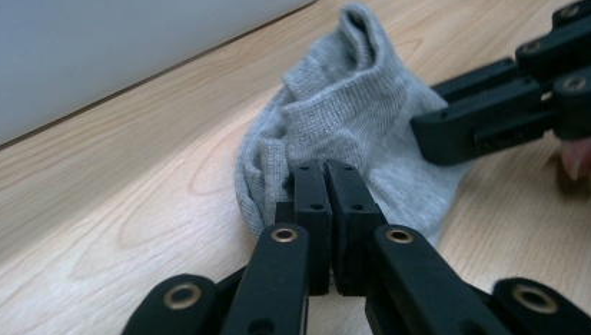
### depth from camera for point (284, 201)
I need it in mm.
94 millimetres

### Depth of point (133, 269) from the viewer, in mm?
101 millimetres

### point (178, 60) further from lens than point (55, 141)
(Y/N)
Y

### What's the depth of point (26, 22) in this frame, in mm?
98 millimetres

